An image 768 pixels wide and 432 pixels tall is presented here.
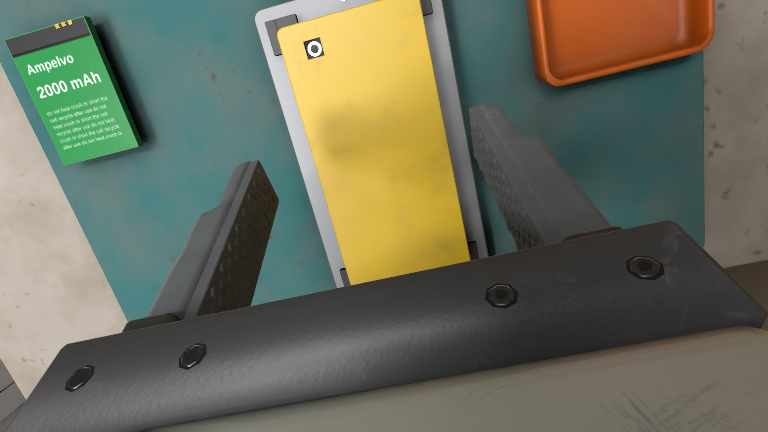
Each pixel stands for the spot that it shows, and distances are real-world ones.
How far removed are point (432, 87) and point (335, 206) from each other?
2.94 inches

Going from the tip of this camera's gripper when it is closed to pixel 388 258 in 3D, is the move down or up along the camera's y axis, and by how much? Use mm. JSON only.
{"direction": "down", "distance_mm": 45}

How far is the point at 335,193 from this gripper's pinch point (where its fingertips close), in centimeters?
5.4

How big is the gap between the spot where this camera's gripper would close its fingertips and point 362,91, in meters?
0.050

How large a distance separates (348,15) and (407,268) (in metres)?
0.126

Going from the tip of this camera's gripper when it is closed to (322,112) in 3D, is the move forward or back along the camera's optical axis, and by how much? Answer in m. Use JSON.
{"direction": "forward", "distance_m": 0.038}

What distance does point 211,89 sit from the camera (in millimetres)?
208

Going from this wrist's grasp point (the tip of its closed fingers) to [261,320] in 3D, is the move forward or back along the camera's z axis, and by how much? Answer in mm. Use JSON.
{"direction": "back", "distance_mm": 84}

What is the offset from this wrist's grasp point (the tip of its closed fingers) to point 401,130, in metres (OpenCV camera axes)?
(0.015, -0.018, 0.039)

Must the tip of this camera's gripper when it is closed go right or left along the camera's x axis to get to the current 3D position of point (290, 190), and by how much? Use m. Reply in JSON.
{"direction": "left", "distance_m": 0.046}

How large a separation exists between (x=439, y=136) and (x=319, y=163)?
60mm

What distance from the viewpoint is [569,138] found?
0.209m

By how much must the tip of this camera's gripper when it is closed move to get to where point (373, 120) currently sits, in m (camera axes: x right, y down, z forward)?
(0.001, -0.023, 0.038)

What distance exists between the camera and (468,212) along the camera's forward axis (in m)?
0.211

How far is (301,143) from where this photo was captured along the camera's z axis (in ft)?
0.666

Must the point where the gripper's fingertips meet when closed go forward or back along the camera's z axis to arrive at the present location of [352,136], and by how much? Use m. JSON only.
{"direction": "forward", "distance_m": 0.041}

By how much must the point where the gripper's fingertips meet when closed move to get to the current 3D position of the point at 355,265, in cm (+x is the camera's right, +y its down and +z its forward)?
(-0.9, 4.9, 6.1)

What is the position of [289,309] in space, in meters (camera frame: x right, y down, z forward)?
(-0.016, 0.016, 0.068)

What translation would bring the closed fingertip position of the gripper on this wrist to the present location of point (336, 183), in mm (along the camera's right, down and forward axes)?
(-18, 6, 48)

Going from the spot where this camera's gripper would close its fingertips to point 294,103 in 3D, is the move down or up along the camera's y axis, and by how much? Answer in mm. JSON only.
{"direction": "up", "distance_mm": 33}
